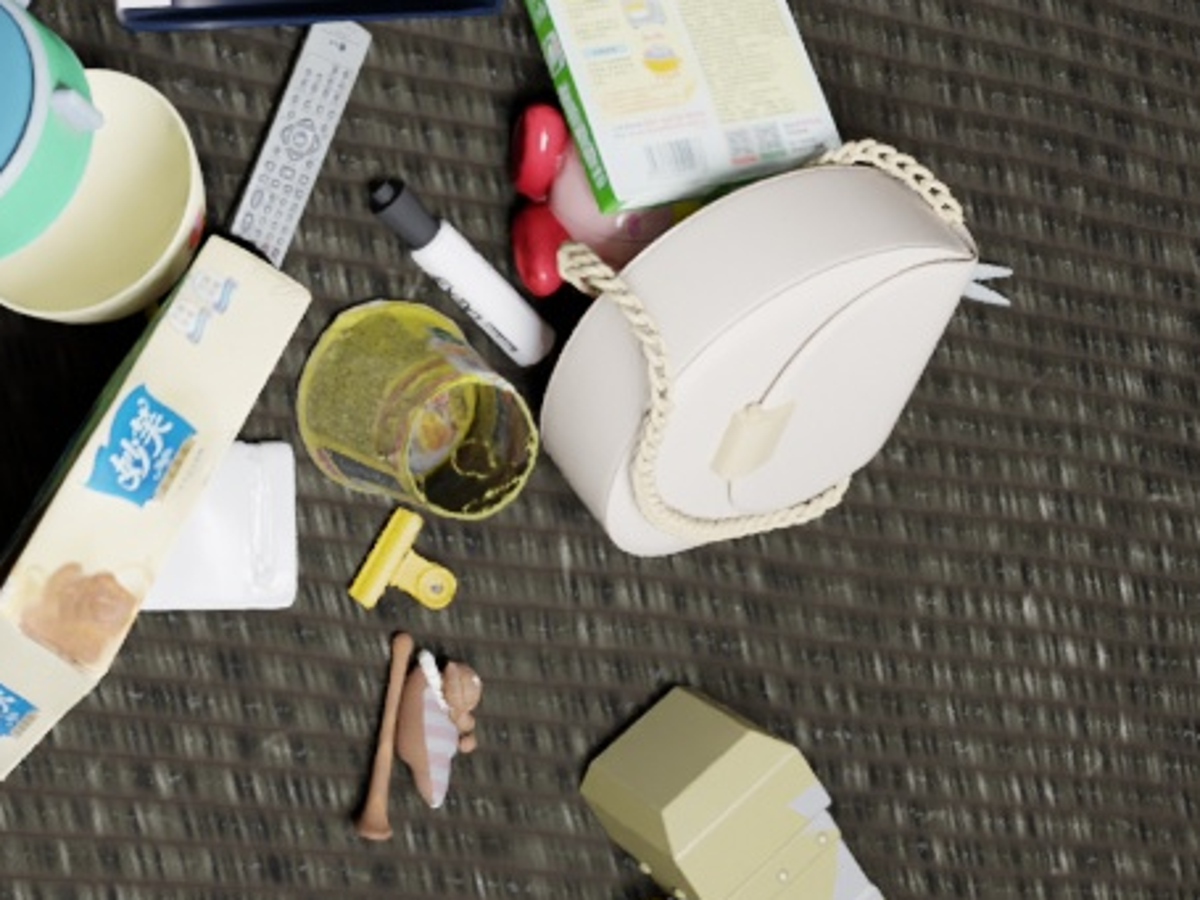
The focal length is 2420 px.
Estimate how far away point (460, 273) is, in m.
1.204
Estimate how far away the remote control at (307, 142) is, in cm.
118.3
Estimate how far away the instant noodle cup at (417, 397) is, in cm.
117.1
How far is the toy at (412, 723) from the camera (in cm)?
122.7
